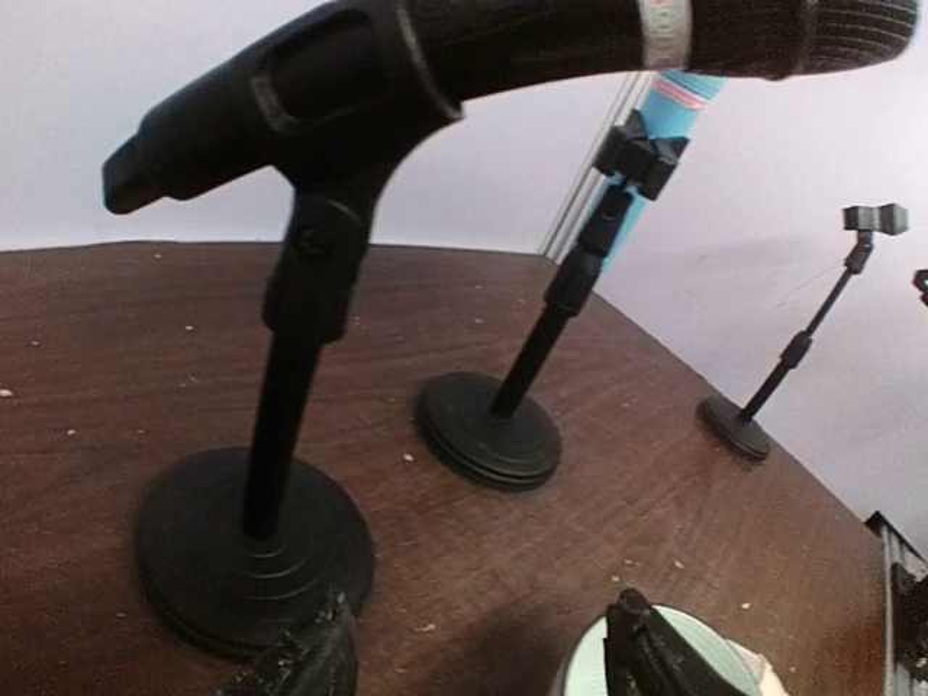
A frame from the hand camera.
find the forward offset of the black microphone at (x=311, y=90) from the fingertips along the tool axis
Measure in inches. 1.7
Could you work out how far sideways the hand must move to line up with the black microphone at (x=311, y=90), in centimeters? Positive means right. -3.7
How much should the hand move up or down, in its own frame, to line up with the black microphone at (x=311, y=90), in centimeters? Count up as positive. 10.3
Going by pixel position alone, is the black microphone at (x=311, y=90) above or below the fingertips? above
